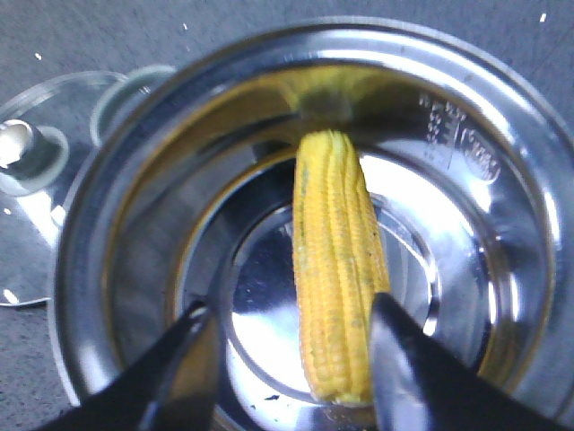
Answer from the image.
Between the surface at x=523, y=58 and the surface at x=149, y=107, the object deeper in the scene is the surface at x=523, y=58.
Along the camera's viewing axis, the surface at x=481, y=263 is 24 cm out.
Ranking the surface at x=360, y=103 and the surface at x=293, y=162 by depth, the farther comes out as the surface at x=293, y=162.
